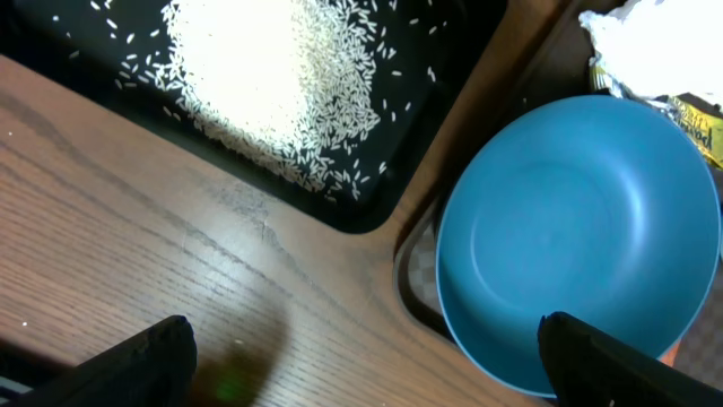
Measured only along the gripper's pointing direction, how far away from the fingertips is the black tray at column 36, row 44? In inches, please. No need to be exact.
7
Measured only along the gripper's pointing direction, how far away from the fingertips is the dark-blue bowl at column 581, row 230? In inches, please. No need to be exact.
7
The dark-blue bowl, relative to the gripper: left side or right side?
right
